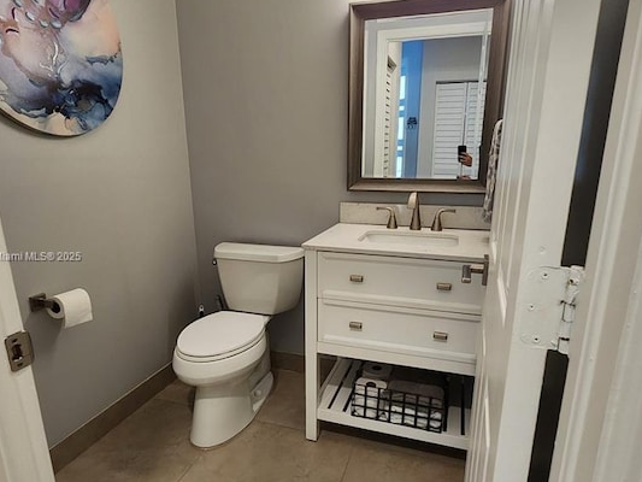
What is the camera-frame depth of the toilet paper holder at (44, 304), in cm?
150.6
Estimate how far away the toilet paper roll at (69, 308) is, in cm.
151.2
